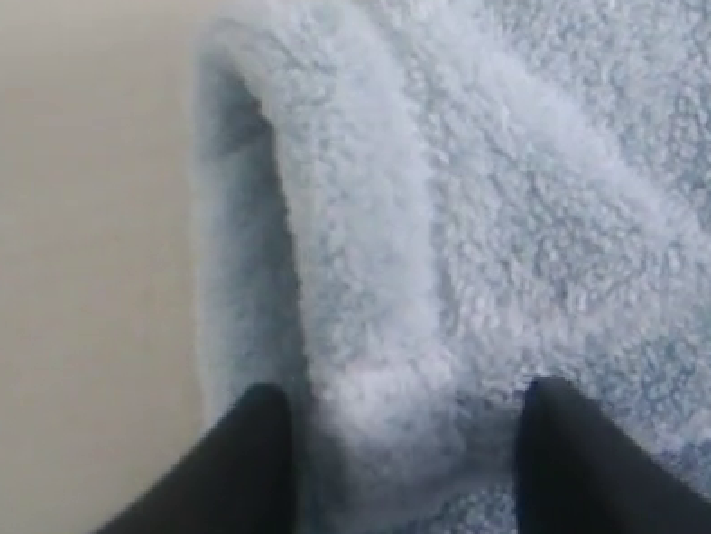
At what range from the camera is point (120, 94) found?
15.6cm

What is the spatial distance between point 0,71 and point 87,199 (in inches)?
1.11

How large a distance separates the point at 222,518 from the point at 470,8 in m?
0.085

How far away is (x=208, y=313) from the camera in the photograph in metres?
0.138

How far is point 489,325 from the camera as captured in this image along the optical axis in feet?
0.399

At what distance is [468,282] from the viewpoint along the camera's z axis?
0.400ft

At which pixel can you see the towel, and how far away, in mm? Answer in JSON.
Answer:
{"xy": [699, 130], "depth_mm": 135}

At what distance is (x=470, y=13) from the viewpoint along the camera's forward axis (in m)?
0.133

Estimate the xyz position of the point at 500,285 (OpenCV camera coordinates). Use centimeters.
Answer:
(2.0, 0.3, 12.3)

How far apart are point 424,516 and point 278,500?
0.098 feet

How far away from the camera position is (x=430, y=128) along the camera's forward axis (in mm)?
124

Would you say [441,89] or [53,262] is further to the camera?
[53,262]

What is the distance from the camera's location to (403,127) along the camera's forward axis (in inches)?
4.81

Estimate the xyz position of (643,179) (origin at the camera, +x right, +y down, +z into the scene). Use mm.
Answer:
(43, -13, 132)

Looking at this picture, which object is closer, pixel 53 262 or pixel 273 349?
pixel 273 349

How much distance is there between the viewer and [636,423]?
0.123 m
